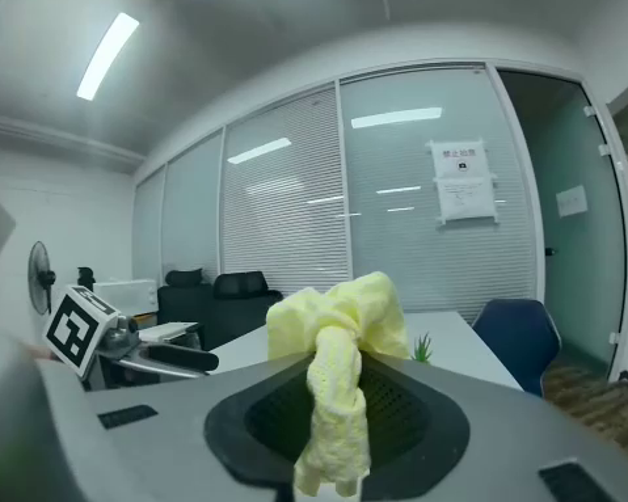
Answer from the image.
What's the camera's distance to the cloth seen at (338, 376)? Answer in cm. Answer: 8.6
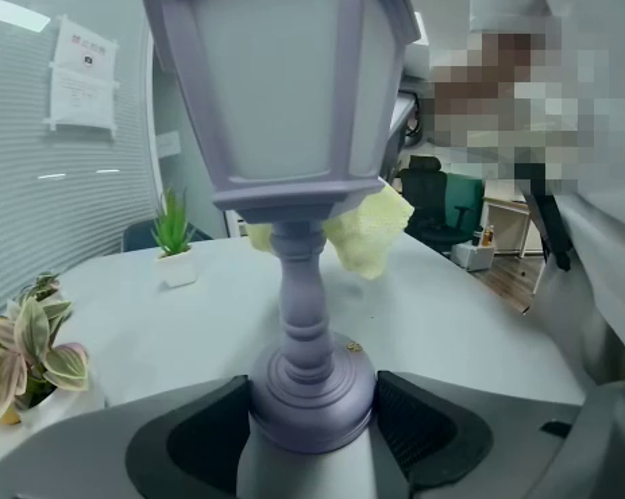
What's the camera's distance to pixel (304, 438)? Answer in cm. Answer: 6.8
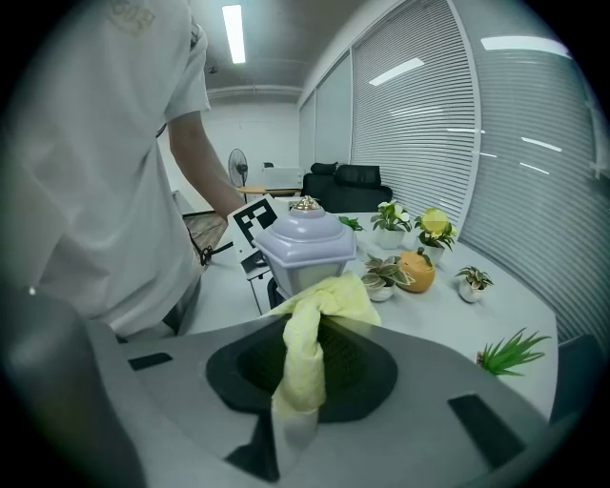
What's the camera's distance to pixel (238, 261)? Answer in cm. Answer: 17.4
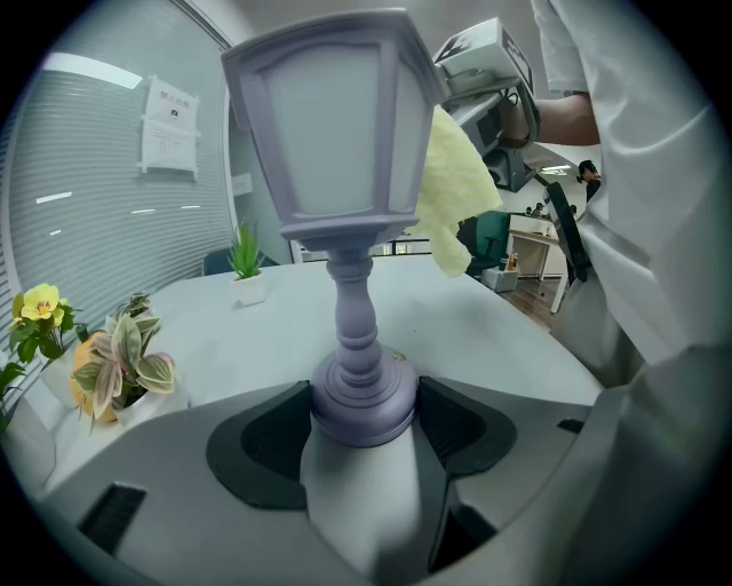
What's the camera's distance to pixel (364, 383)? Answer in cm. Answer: 8.7
